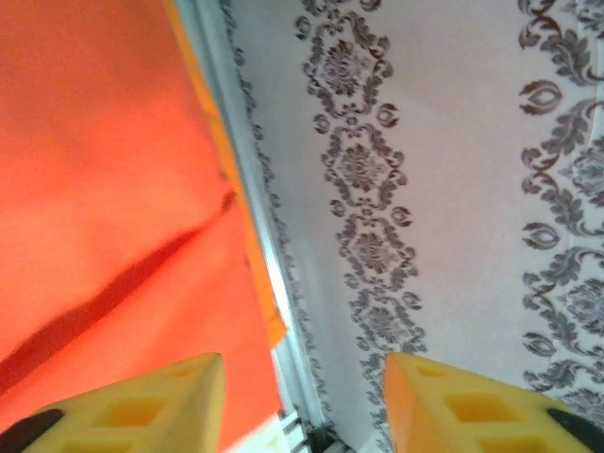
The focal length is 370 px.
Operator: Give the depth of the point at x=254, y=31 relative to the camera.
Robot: 257 millimeters.
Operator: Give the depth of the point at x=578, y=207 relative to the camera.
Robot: 146 millimeters.
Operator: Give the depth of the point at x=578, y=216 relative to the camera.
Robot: 148 millimeters.
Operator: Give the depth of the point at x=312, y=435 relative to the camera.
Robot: 400 millimeters.
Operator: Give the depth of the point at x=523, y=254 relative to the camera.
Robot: 171 millimeters.
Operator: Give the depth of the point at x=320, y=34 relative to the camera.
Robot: 215 millimeters.
